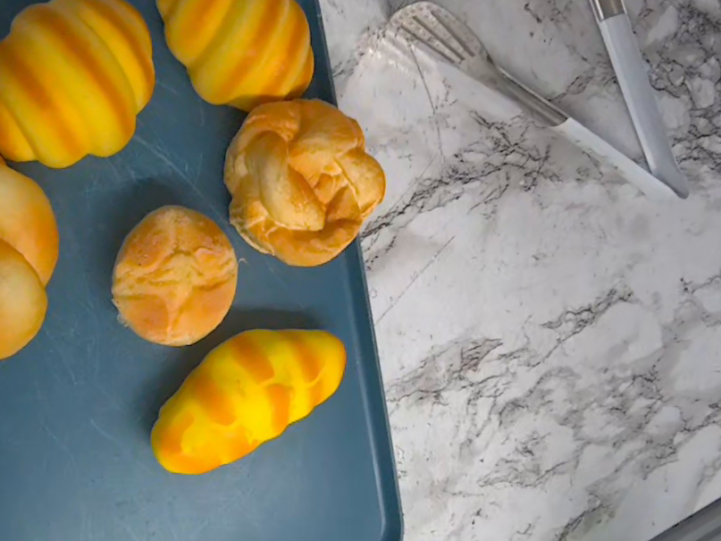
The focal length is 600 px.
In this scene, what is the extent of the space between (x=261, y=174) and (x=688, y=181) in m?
0.428

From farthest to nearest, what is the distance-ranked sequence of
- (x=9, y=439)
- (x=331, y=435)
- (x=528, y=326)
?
(x=528, y=326), (x=331, y=435), (x=9, y=439)

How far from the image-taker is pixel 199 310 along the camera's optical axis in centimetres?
29.4

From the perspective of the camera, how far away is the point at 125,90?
26.4 centimetres

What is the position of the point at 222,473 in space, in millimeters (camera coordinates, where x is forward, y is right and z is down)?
(345, -83, 115)

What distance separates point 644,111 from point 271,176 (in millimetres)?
367

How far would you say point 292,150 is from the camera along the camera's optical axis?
311 mm

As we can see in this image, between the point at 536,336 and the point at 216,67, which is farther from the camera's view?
the point at 536,336

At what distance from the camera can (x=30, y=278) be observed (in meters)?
0.247

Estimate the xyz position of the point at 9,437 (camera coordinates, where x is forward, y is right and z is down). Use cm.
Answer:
(27.3, -18.0, 8.0)

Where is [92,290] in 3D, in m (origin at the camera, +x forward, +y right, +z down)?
(0.295, -0.141, 0.010)

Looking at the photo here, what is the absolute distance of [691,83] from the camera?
0.580 metres

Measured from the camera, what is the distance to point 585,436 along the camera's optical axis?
53.7 cm

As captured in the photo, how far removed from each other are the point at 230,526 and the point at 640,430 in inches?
15.29

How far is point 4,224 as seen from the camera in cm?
24.0

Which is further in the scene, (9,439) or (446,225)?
(446,225)

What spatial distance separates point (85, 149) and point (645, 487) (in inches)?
21.57

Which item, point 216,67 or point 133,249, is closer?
point 133,249

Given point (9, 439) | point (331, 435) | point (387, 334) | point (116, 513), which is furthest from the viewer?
point (387, 334)

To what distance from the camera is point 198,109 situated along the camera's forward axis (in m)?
0.325

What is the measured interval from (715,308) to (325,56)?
45.0cm

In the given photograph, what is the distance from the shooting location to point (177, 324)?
0.289m

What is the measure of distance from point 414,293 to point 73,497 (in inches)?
9.90
